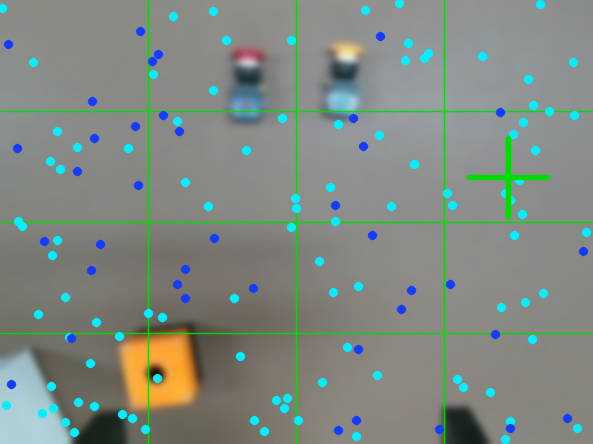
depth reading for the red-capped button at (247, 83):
613 mm.
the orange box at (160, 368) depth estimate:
628 mm.
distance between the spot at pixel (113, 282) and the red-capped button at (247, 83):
293 mm.
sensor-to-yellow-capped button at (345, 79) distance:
602 mm.
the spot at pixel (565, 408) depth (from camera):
660 mm.
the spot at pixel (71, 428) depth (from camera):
697 mm.
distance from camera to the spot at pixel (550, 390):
658 mm.
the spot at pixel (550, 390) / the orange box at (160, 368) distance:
479 mm.
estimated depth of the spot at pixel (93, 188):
657 mm.
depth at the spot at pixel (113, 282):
671 mm.
